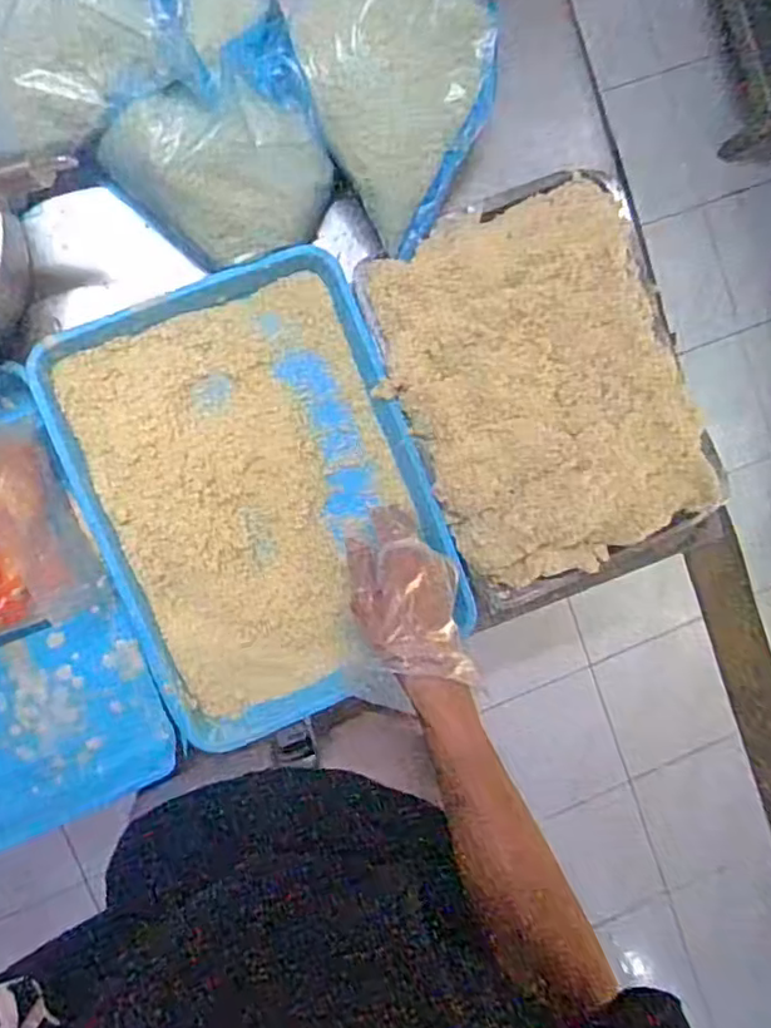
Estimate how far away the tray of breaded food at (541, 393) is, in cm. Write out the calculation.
Endpoints: (477, 213), (617, 573)
Physical size ≈ 37.8 cm
Size in the image = √((617 − 477)² + (573 − 213)²) = 386 px
Focal length ≈ 730 px
Depth = focal length × physical size ÷ size in the image = 730 × 37.8 ÷ 386 = 71.5 cm
